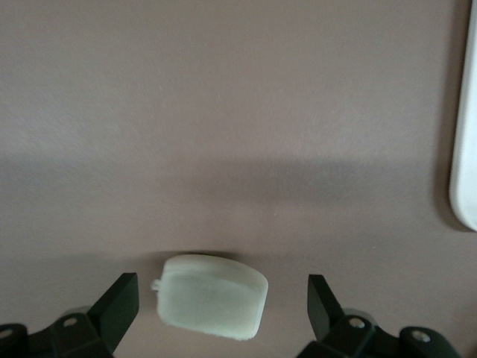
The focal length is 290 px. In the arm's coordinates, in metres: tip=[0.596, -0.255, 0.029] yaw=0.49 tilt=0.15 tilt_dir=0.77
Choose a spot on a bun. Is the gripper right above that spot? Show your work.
Bun: pixel (214, 297)
Going straight down, the gripper lands at: (220, 280)
Gap right in the image ~ -0.004 m
Gap up in the image ~ -0.010 m
Image right, in the arm's axes = (cos(yaw), sin(yaw)) = (cos(0.49), sin(0.49)) = (0.882, 0.471)
Image up, in the arm's axes = (-sin(yaw), cos(yaw)) = (-0.471, 0.882)
Move = gap right * image right + gap up * image up = -0.004 * (0.882, 0.471) + (-0.010) * (-0.471, 0.882) = (0.001, -0.011) m
Goal = tip + move = (0.596, -0.255) + (0.001, -0.011) = (0.597, -0.266) m
Distance to move = sqrt(0.001**2 + (-0.011)**2) = 0.011 m
Lined up (within 0.02 m)? 0.011 < 0.02, so yes
